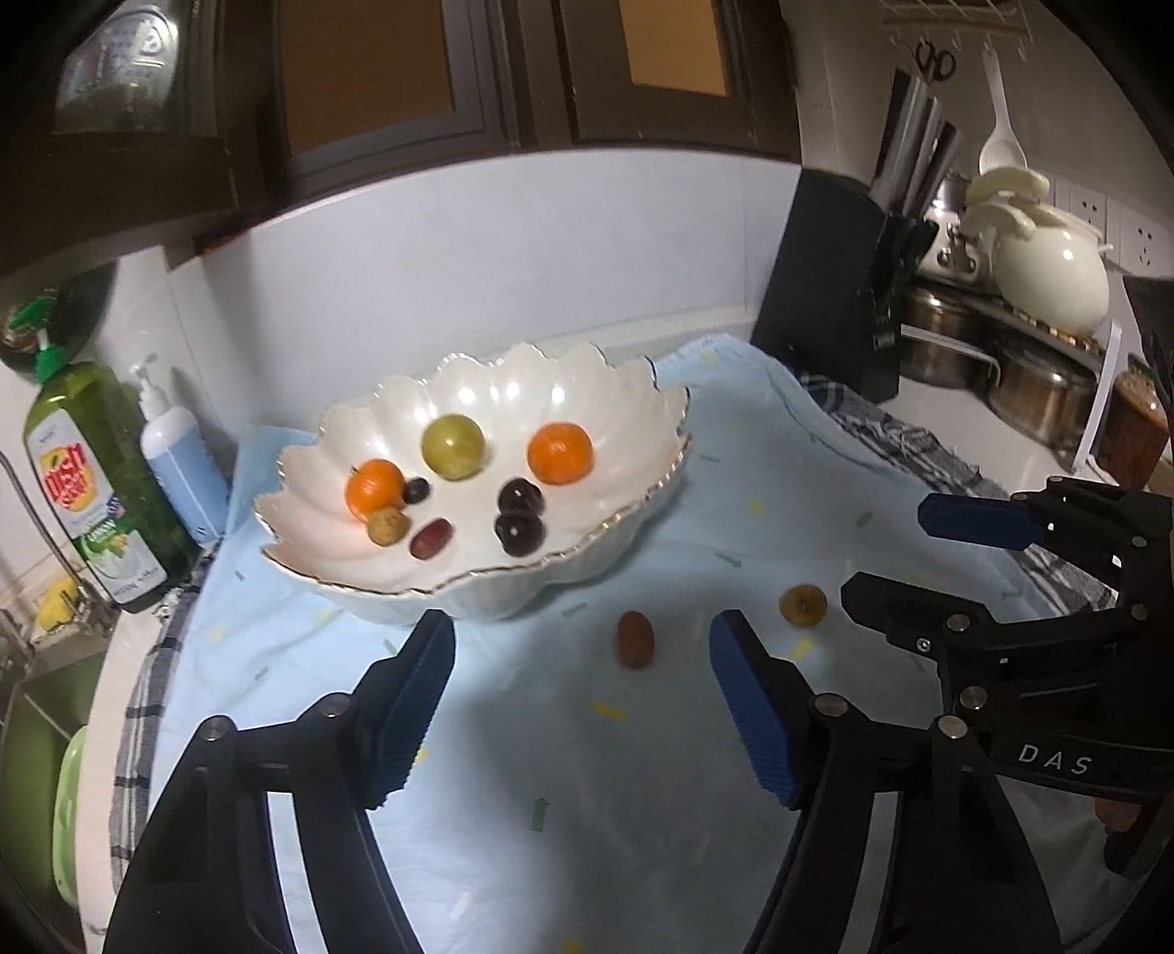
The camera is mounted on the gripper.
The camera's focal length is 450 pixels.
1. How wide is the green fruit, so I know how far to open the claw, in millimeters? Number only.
47
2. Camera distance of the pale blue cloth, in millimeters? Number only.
132
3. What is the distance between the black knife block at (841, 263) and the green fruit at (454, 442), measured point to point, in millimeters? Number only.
370
